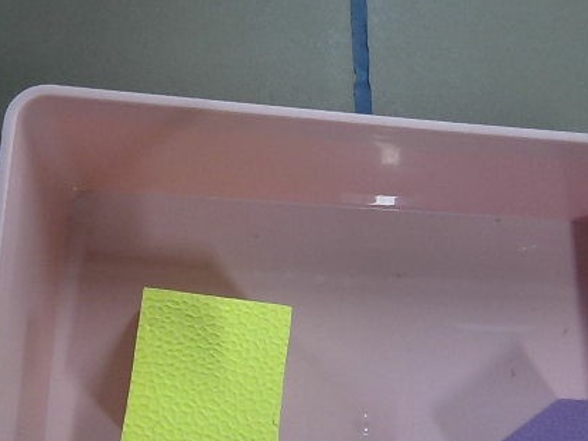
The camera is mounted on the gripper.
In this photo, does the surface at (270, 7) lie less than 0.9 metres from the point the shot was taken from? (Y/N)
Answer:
Y
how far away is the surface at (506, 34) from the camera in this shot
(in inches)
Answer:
16.0 inches
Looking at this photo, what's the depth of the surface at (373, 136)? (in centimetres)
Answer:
26.8 centimetres
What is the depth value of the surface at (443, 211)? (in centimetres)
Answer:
36.7 centimetres
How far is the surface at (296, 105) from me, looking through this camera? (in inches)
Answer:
14.4 inches
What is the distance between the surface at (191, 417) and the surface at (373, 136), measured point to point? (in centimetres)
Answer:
13.2 centimetres
